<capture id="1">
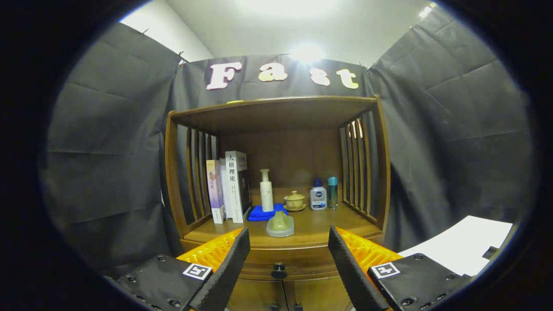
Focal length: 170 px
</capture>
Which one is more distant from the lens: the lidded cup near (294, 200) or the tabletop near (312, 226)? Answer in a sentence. My answer is the lidded cup.
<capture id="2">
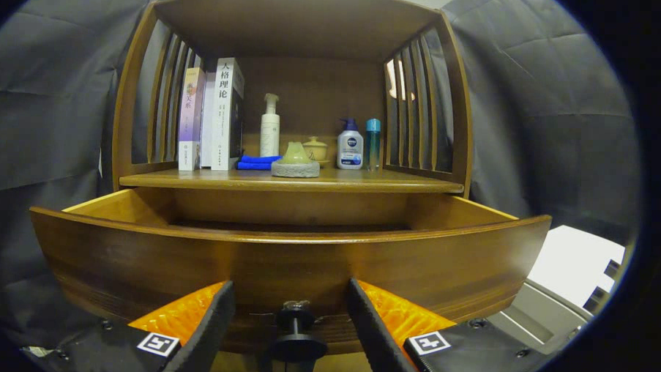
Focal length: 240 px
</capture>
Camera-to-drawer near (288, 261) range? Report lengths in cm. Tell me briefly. 13.6cm or so.
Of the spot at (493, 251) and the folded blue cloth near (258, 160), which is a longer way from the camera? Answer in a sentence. The folded blue cloth near (258, 160) sits farther back.
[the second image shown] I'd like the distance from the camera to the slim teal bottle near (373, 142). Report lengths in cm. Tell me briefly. Depth: 57.7cm.
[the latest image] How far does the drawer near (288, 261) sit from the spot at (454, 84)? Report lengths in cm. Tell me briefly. About 40.5cm, straight-line.
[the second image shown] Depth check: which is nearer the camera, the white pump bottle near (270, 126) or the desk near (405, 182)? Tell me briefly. The desk, by the look of it.
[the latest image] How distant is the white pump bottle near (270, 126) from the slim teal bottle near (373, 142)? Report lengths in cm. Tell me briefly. Roughly 25.0cm.
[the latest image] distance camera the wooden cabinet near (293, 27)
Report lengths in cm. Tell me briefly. Roughly 42.1cm.
